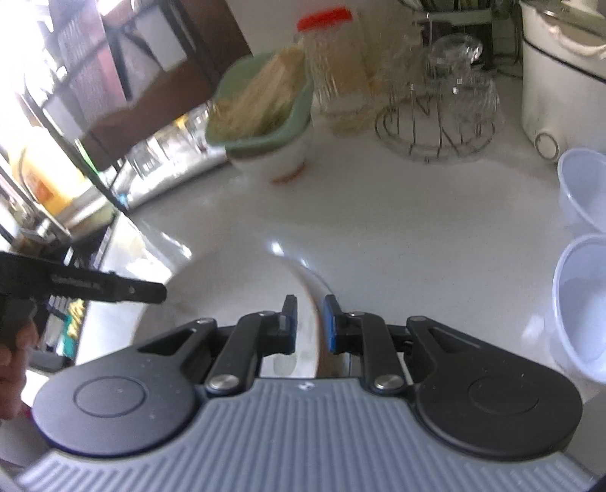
**depth of the noodle strainer seen at (265, 109)
(Unit: inches) Reply in plain English.**
That's 10.8 in.

**I want to know how far the spot at (285, 113) is from the camera. (Unit: inches) Reply in plain English.**
The camera is 10.6 in from the spot at (285, 113).

**The spot at (395, 159) and the noodle strainer seen at (265, 109): distance? (Unit: inches) Reply in plain English.**
Close to 6.4 in.

**Find the distance between the spot at (297, 236) and the camera. (Unit: inches) Reply in plain English.**
Looks like 11.7 in.

**Distance from the spot at (285, 113) to the spot at (118, 158)? (Unit: inches) Reply in plain English.**
15.8 in or so.

